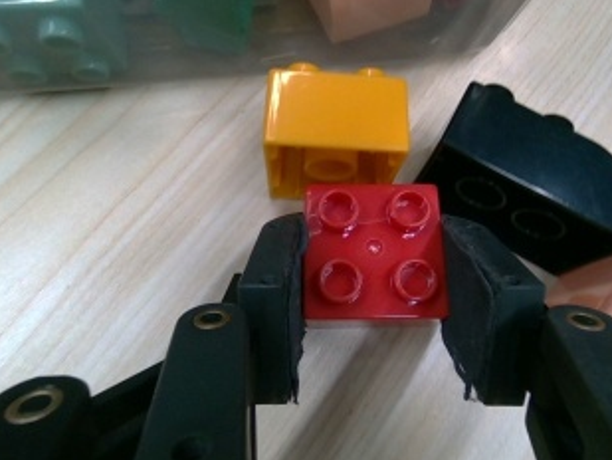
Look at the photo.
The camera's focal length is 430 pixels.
what is distance of the orange brick at column 335, row 131 to the camera
Round it. -> 0.09 m
If I'm looking through this camera, how far away is the red four-stud brick at column 373, row 254? Round it. -> 0.08 m
Tell me the distance between the camera and the black curved brick at column 535, row 179. Round it. -> 0.09 m
How far back from the lens is the surface at column 367, row 96? Round it. -> 0.10 m
